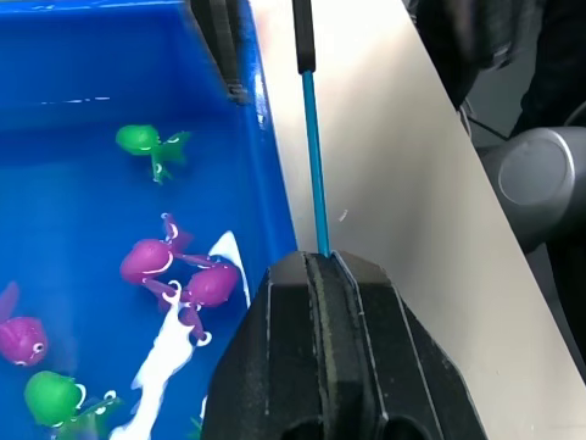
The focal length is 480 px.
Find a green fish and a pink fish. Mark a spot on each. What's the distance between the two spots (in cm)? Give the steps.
Green fish: at (139, 140), depth ≈ 23.0 cm
Pink fish: at (20, 337), depth ≈ 18.5 cm
Gap across the image ≈ 9.0 cm
Depth gap = 23.0 − 18.5 = 4.5 cm
Straight-line distance = √(gap across the image² + depth gap²) = √(9.0² + 4.5²) = 10.1 cm
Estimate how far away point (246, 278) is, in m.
0.215
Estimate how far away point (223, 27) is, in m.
0.089
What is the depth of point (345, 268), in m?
0.077
